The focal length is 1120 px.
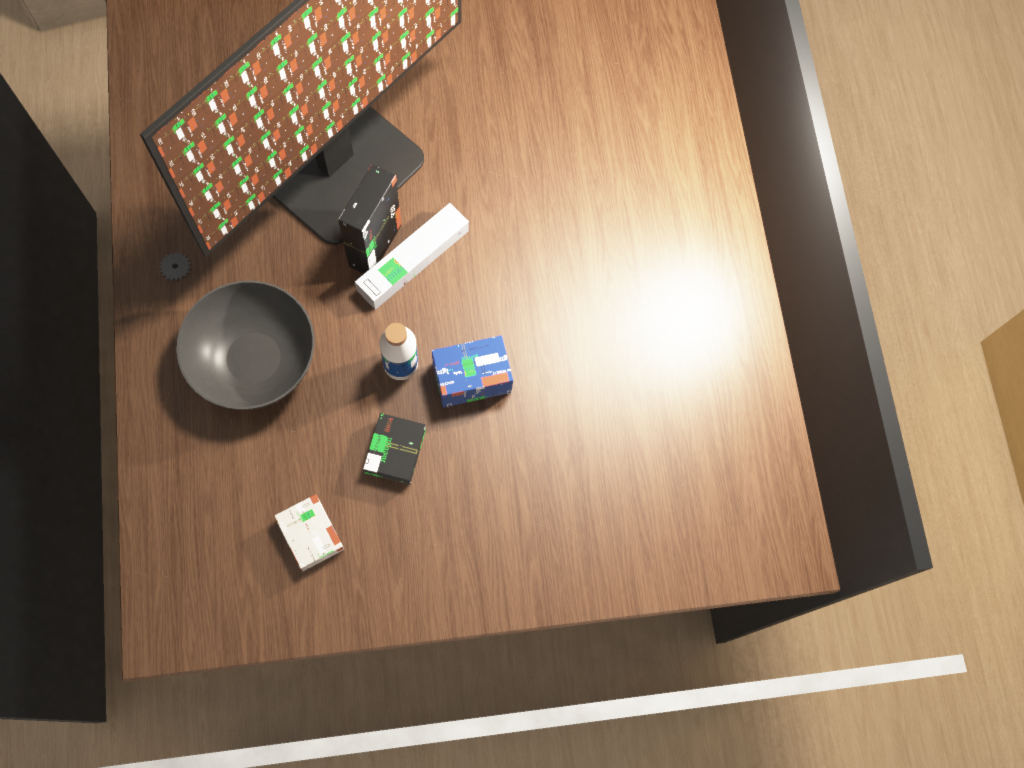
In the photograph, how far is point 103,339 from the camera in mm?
2547

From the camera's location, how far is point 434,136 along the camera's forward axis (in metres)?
1.814

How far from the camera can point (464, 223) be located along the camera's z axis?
173.0 cm

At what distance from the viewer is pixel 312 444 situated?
5.418 feet

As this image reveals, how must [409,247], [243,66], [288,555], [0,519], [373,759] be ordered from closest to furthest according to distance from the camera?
[243,66], [288,555], [409,247], [0,519], [373,759]

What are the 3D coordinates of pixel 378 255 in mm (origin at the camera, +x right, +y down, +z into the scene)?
(-204, -196, 1716)

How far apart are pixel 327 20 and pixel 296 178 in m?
0.383

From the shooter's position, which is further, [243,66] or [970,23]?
[970,23]

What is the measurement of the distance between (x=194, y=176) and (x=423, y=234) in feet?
1.304

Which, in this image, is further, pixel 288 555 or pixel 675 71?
pixel 675 71

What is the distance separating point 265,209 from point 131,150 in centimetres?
23.8

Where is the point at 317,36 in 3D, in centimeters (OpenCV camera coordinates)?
(-24.8, -44.4, 143.4)

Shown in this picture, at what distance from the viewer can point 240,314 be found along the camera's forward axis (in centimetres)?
168.9

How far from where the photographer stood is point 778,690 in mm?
1280

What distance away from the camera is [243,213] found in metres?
1.603

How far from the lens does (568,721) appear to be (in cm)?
125.9

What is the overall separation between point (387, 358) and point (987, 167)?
1869 millimetres

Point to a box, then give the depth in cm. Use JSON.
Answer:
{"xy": [412, 256], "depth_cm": 170.9}
